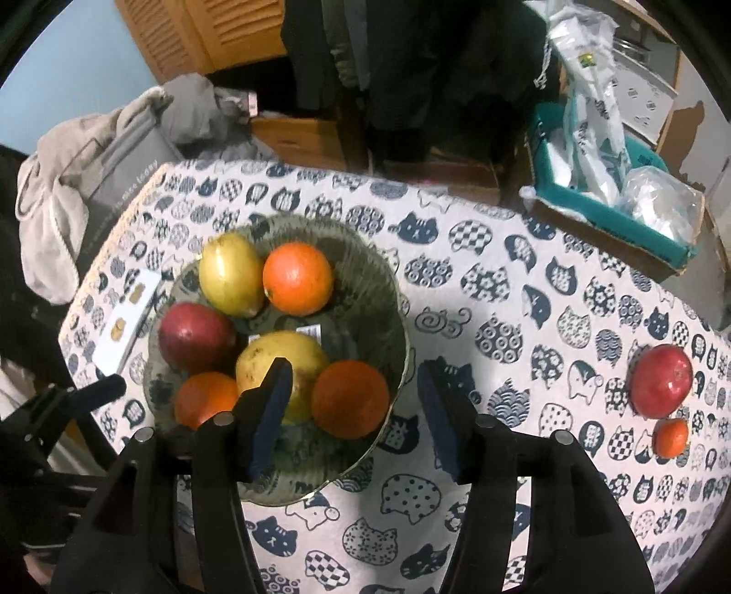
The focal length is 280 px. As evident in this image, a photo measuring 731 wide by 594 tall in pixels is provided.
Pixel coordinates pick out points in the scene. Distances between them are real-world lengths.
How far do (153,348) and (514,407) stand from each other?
0.323 metres

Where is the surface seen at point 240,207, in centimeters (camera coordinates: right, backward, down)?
(-14.5, -33.0, -11.3)

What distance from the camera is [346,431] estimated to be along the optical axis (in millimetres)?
145

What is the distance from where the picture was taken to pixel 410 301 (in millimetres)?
234

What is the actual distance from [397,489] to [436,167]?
0.674m

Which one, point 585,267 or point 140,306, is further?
point 140,306

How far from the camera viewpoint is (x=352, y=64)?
37.1 centimetres

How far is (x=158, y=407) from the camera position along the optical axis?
20.0 cm

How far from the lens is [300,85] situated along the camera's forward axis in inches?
17.76

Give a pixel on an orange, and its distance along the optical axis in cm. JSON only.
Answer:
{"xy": [351, 398], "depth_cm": 14.7}

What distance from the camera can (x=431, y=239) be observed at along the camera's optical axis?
10.02 inches

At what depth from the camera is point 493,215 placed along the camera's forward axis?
0.236 m

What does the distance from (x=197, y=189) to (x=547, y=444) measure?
1.551ft

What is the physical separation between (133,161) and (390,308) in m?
0.543

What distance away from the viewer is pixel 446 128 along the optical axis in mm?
516

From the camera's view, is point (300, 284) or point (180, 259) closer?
point (300, 284)

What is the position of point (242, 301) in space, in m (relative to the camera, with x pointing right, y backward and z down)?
(-0.097, -0.234, 0.005)

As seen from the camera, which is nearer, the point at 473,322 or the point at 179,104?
the point at 473,322
